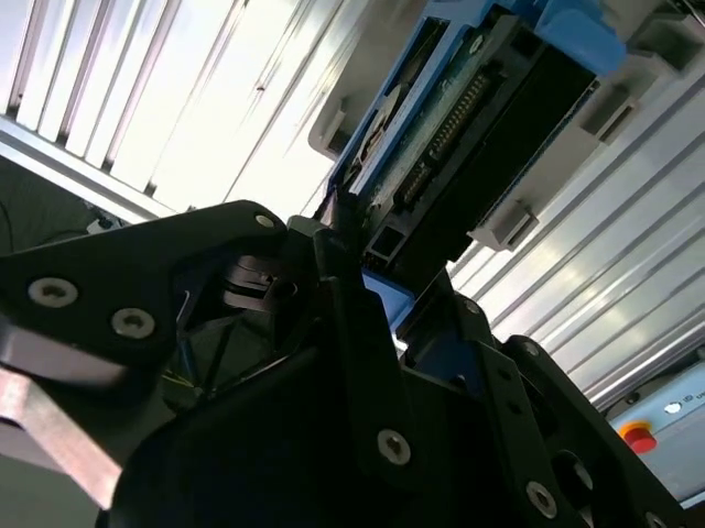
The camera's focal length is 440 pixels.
Please give distance of the point at (626, 310) from the point at (255, 51). Answer in mm. No need to be exact.
Around 435 millimeters, point to point.

Give me the range from the camera to the point at (257, 473). Answer in mm. No need to be exact.
Close to 62 millimeters.

Is the point at (58, 447) nearer to the point the photo was taken from than the point at (614, 177)?
yep

Can you estimate how far the point at (58, 447) is from the point at (159, 371)? Answer in mm. No need to be exact.
About 18 millimeters.

Say which is nearer to the lens: the point at (159, 371) or the point at (160, 55).
The point at (159, 371) is nearer.

